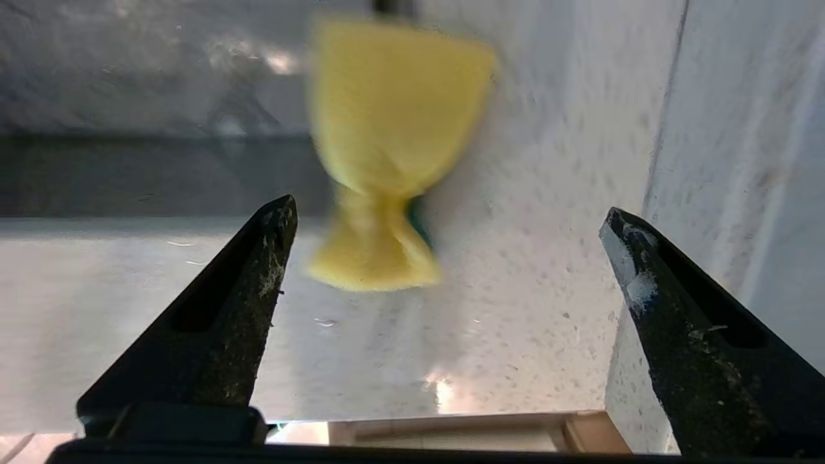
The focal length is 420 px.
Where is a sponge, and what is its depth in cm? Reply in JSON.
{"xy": [402, 76], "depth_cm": 13.5}
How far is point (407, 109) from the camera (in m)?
0.136
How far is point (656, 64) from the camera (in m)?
0.151
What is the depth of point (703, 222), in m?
0.149
